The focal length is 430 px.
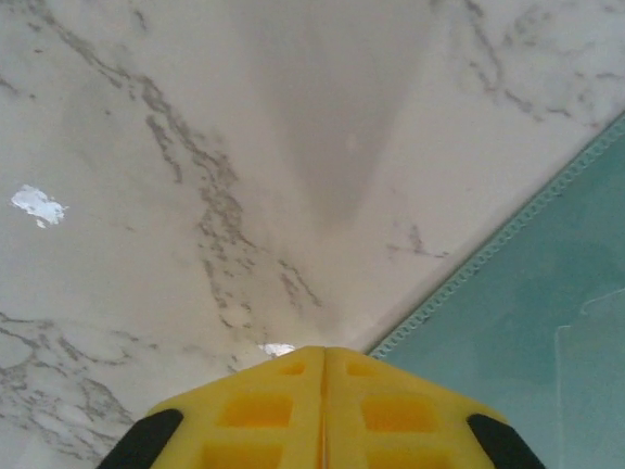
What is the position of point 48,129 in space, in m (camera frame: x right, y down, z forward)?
(-0.045, -0.018, 0.072)

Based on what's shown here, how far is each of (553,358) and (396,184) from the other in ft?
0.23

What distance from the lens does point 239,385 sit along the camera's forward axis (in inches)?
2.84

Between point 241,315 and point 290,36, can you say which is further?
point 241,315

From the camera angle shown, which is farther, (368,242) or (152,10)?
(368,242)

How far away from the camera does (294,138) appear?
0.08m

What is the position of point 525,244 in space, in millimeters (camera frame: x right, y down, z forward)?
(50, 2, 98)

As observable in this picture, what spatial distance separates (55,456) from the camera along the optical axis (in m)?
0.10

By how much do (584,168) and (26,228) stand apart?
0.375 ft

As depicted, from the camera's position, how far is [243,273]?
8.9 centimetres

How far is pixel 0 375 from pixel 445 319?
0.323 ft

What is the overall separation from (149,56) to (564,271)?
0.335 ft

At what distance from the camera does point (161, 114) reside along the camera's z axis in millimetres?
74

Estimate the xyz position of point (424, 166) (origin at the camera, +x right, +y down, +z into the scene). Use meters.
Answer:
(0.023, -0.014, 0.086)

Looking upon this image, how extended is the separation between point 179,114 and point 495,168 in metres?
0.06

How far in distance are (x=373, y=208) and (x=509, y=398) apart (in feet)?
0.24

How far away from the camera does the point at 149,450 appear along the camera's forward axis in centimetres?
5.5

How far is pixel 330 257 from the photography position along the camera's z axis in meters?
0.09

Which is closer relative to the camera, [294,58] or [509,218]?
[294,58]

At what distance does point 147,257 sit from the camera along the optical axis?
8.4 centimetres

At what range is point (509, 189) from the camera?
0.09 m
